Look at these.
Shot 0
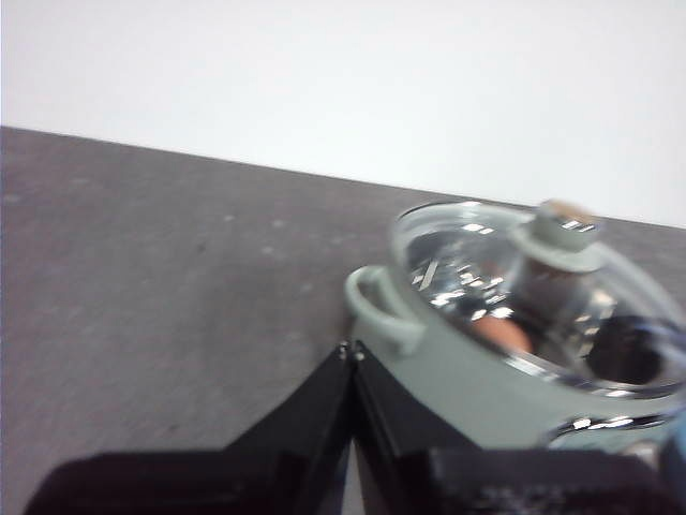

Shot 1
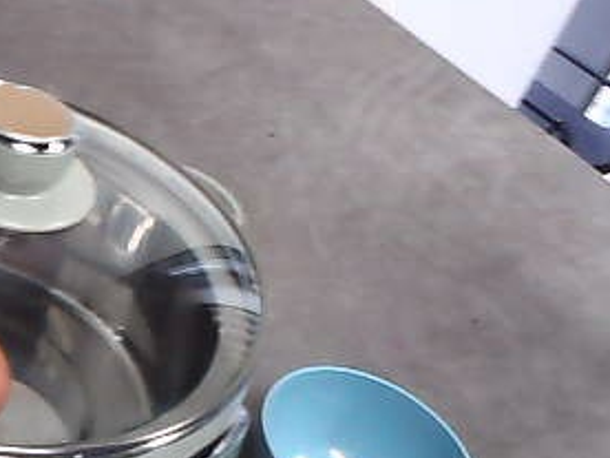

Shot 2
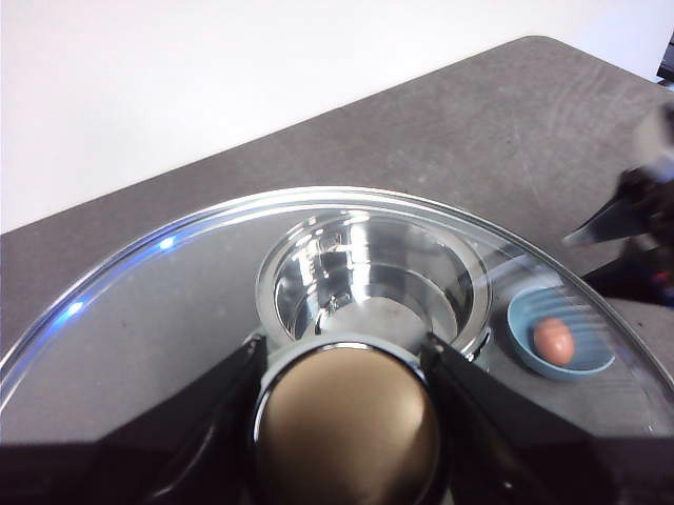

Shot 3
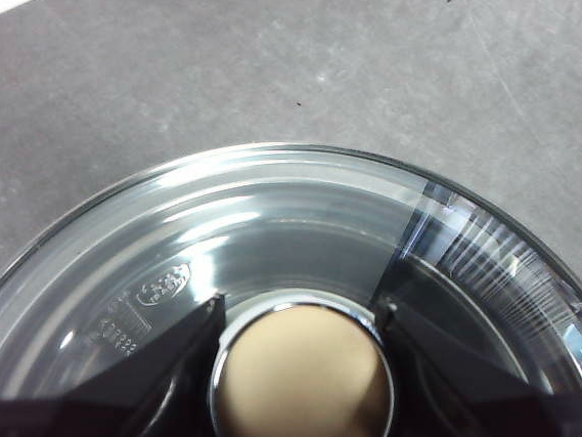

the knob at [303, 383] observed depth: 3.9 inches
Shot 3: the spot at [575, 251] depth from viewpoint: 14.3 inches
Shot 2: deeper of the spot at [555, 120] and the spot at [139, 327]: the spot at [555, 120]
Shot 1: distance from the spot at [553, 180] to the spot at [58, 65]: 19.4 inches
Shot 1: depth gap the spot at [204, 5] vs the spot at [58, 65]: 8.8 inches
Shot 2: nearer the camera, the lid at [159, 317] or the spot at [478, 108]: the lid at [159, 317]
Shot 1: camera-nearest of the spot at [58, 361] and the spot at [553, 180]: the spot at [58, 361]
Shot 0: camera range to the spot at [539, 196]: 37.9 inches
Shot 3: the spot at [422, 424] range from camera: 3.8 inches
